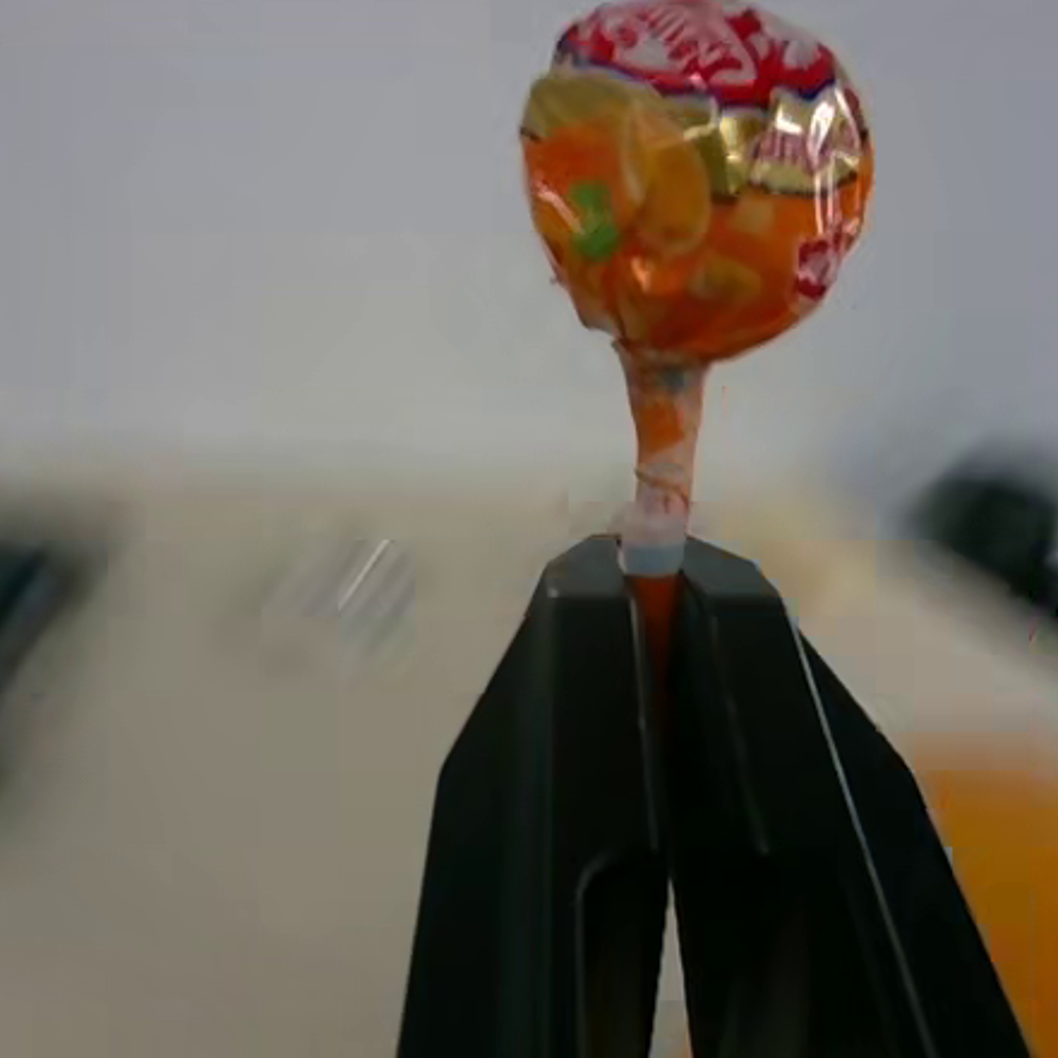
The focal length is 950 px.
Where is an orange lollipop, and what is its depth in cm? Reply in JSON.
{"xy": [694, 166], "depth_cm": 7.6}
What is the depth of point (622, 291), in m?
0.080
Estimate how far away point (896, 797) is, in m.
0.063
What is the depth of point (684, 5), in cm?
8.3
